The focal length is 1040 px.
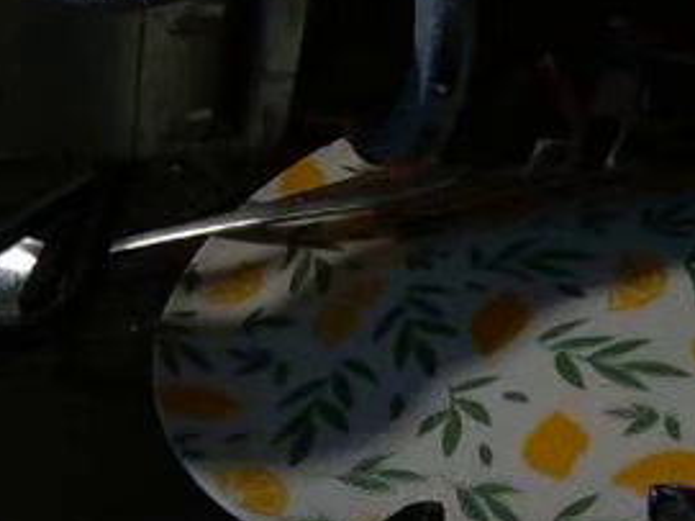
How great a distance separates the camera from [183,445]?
234 mm

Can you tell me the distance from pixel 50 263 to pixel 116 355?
4.9 centimetres

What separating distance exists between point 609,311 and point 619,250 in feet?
0.076

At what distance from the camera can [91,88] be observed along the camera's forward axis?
0.207m

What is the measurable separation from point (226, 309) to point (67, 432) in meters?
0.050

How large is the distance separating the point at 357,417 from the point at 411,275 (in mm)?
50

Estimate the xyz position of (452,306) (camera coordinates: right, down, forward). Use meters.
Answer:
(0.026, 0.011, 0.258)

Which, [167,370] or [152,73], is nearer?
[152,73]

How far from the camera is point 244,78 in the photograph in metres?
0.217

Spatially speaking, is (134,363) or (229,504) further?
(134,363)

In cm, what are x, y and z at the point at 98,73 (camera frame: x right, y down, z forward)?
(-4.6, -3.5, 20.5)

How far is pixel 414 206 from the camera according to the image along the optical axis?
0.288 metres

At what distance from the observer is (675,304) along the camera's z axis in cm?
23.8

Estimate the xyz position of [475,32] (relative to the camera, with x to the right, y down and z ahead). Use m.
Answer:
(0.027, -0.048, 0.224)

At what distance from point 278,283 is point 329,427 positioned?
5.9cm

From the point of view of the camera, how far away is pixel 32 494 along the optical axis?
0.244 metres

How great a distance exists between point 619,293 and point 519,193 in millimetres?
51

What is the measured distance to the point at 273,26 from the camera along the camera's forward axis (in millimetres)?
211

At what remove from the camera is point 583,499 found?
0.651 ft

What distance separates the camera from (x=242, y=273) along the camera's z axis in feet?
0.944
